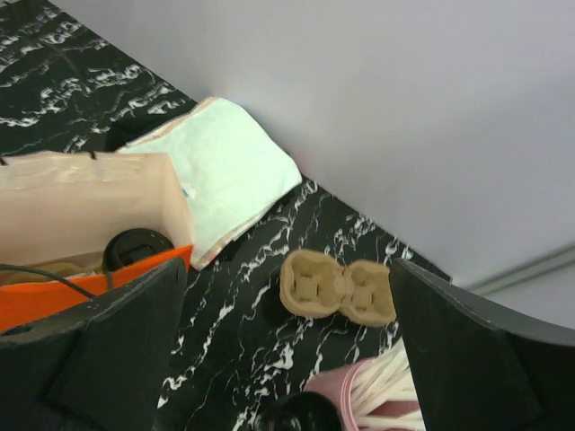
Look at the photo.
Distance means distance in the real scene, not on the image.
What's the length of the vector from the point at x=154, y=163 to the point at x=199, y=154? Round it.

Estimated: 28 centimetres.

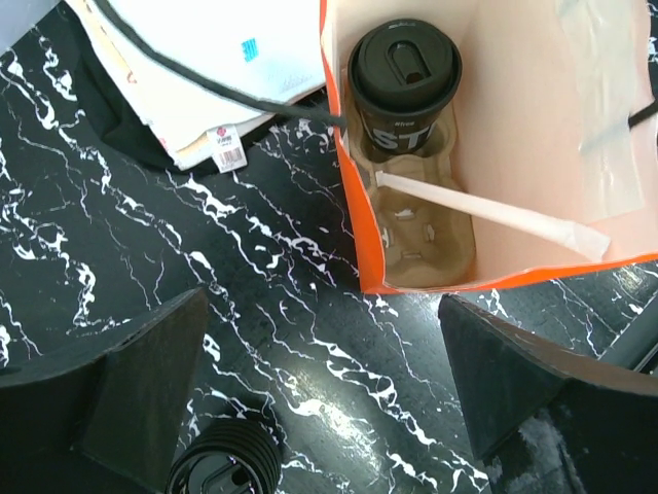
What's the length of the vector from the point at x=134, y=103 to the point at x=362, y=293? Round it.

Estimated: 31 centimetres.

